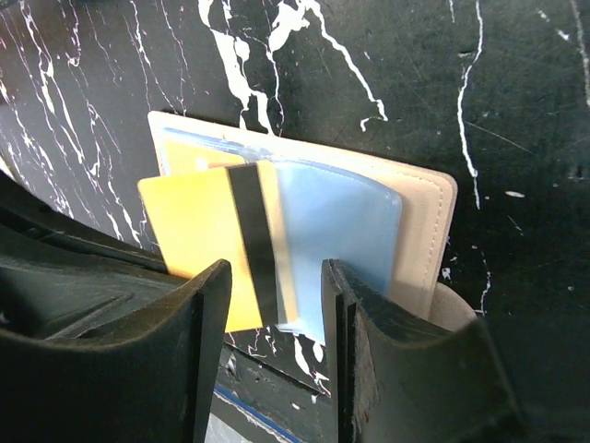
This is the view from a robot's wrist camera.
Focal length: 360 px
### Depth reading at the surface at column 22, row 113?
(A) 33.3cm
(B) 12.6cm
(C) 7.8cm
(D) 20.5cm
(A)

### From where this photo was taken, how far away is the surface at column 389, row 133?
(A) 11.5cm
(B) 5.6cm
(A)

### Camera-wise, the surface at column 538, row 275 or the surface at column 133, row 20, which is closer?
(A) the surface at column 133, row 20
(B) the surface at column 538, row 275
(B)

### What is the distance between the surface at column 538, row 275 and the surface at column 525, row 84, measured point to point?
(A) 2.7cm
(B) 11.0cm
(C) 5.4cm
(C)

### So how far away from us is the surface at column 525, row 84 in this picture?
(A) 5.2cm
(B) 8.7cm
(B)

### Need depth of the surface at column 486, row 154 from the camera.
(A) 19.3cm
(B) 5.2cm
(C) 10.0cm
(D) 2.7cm
(C)

### Less than 20cm from the camera: is that where the surface at column 535, row 160 is?
(A) Yes
(B) No
(A)

### how far between the surface at column 486, row 154 and the surface at column 535, row 160
Answer in centimeters.
1.2cm.

